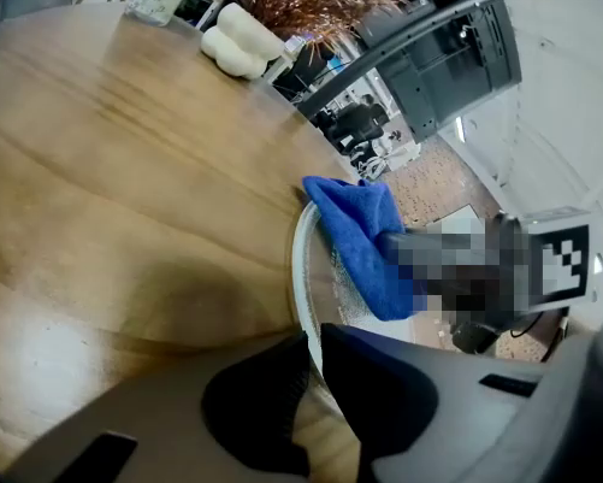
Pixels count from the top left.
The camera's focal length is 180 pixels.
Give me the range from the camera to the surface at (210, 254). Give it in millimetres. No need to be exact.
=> 92 millimetres
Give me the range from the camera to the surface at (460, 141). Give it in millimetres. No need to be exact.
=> 2910 millimetres
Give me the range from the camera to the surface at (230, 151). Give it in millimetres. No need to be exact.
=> 137 millimetres
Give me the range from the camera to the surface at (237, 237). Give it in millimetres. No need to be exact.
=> 110 millimetres
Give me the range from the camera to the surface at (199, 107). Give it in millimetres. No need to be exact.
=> 129 millimetres
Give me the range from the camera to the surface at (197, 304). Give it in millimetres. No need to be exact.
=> 76 millimetres
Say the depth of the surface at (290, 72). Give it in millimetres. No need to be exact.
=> 1438 millimetres
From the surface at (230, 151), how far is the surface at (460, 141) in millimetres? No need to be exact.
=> 5019 millimetres
